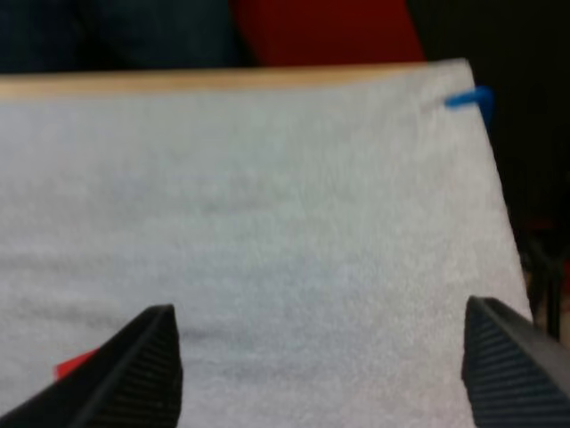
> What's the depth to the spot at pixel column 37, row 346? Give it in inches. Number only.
18.5
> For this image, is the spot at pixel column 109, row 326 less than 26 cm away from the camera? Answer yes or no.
no
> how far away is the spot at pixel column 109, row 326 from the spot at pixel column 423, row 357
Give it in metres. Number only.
0.269
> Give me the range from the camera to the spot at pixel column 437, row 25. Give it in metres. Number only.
0.865
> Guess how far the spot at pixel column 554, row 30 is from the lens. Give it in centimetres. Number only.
85.3
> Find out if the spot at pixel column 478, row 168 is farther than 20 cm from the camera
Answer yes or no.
yes
